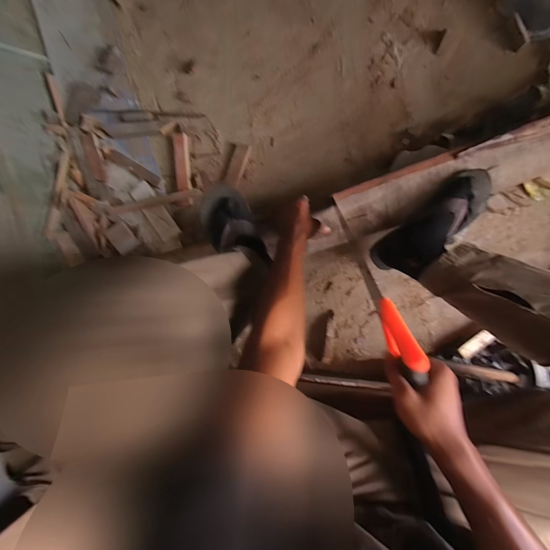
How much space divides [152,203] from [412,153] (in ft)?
2.26

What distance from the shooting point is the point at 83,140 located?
737 mm

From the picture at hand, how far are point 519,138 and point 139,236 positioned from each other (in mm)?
908

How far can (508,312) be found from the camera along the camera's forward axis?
40.5 cm

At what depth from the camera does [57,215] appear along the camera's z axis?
69.3 cm

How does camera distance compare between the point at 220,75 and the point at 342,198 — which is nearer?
the point at 342,198

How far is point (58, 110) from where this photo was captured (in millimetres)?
754

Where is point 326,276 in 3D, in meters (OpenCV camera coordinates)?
(0.137, 0.003, 0.694)

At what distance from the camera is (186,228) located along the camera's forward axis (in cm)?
71.9

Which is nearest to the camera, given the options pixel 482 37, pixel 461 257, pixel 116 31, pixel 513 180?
pixel 461 257

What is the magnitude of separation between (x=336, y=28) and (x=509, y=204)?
63.0 cm

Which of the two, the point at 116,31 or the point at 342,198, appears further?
the point at 116,31

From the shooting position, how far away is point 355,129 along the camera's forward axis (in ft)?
2.21

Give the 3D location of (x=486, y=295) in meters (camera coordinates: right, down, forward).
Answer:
(0.346, 0.034, 0.420)

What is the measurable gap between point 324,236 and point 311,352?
0.31 metres

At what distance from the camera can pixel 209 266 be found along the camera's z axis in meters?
0.37

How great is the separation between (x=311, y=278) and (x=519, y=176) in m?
0.50

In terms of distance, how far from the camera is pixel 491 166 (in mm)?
532

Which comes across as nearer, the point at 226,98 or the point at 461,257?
the point at 461,257

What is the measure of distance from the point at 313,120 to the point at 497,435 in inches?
29.05

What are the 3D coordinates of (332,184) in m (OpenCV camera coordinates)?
(0.157, -0.245, 0.698)

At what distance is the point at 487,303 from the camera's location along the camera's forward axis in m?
0.43

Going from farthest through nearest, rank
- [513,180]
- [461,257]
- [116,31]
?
[116,31]
[513,180]
[461,257]
